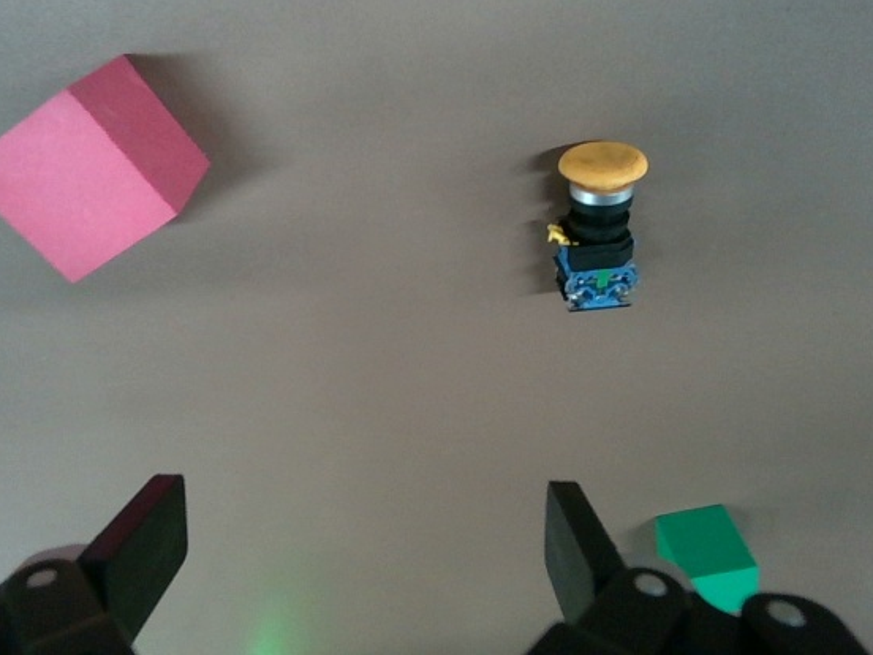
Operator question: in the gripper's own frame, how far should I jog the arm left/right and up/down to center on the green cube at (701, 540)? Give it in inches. right by 8.5 in, down by 5.4 in
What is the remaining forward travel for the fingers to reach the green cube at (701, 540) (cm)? 24.6 cm
